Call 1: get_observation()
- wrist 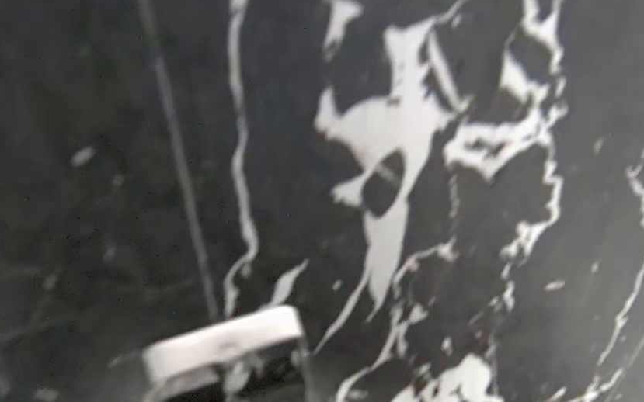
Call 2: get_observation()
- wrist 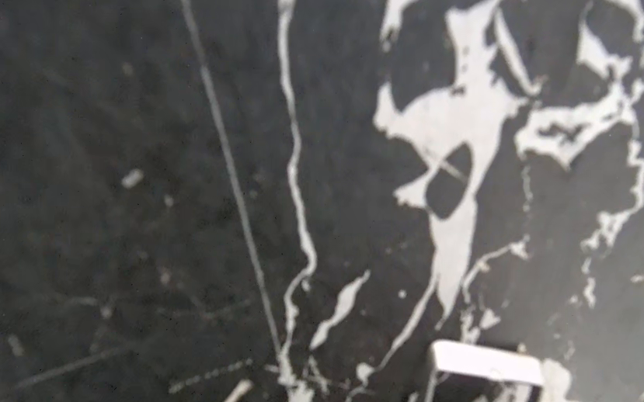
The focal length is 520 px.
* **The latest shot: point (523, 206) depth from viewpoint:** 3.0 inches.
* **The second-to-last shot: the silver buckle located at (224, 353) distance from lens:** 2.6 inches.
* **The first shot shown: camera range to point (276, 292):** 2.7 inches.
